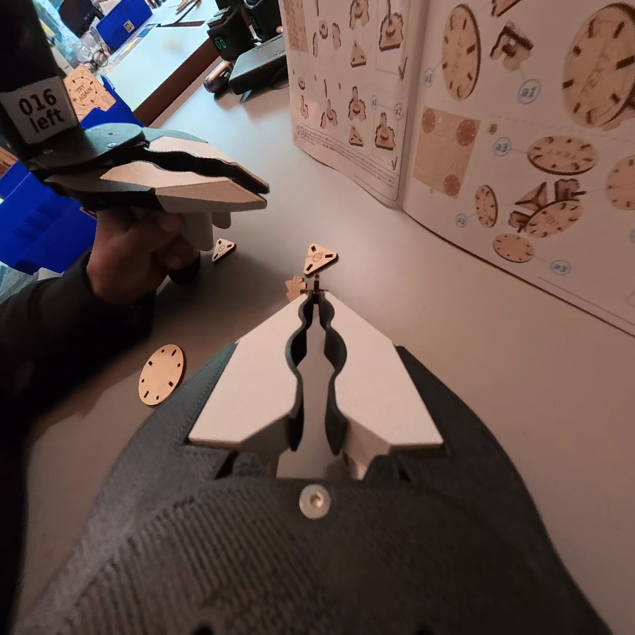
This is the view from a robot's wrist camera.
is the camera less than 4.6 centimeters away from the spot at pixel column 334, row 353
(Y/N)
N
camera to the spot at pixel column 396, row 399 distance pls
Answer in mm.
Its depth is about 75 millimeters.
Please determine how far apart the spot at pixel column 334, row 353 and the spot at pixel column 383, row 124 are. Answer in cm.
It comes to 15.8 centimeters.
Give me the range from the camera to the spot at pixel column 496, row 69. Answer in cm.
Its depth is about 10.9 centimeters.
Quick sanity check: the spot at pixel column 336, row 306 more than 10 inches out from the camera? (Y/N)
N
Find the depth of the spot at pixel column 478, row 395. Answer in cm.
13.0 centimeters, roughly.
